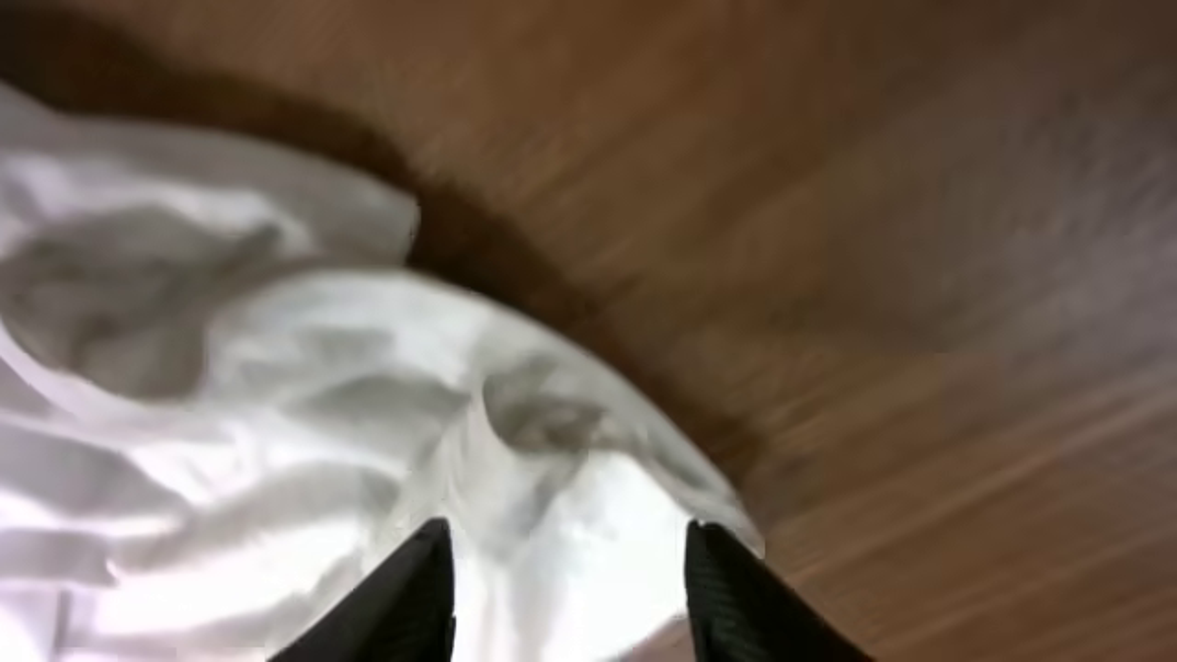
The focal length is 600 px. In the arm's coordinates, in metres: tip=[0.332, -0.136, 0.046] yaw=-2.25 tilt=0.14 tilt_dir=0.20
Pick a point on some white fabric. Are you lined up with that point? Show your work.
White fabric: at (271, 401)
Spot straight below the gripper: (606, 404)
Error right in the picture ~ -0.079 m
Error up in the picture ~ 0.002 m
Picture right, in the arm's axes = (cos(yaw), sin(yaw)) = (cos(-2.25), sin(-2.25)) = (-0.628, -0.778)
Picture up, in the arm's axes = (-sin(yaw), cos(yaw)) = (0.778, -0.628)
Move = error right * picture right + error up * picture up = -0.079 * (-0.628, -0.778) + 0.002 * (0.778, -0.628) = (0.051, 0.060) m
Target = tip + move = (0.332, -0.136) + (0.051, 0.060) = (0.383, -0.076) m
Distance to move = sqrt(0.051**2 + 0.060**2) = 0.079 m
Lined up (within 0.02 m)? 0.079 >= 0.02, so no
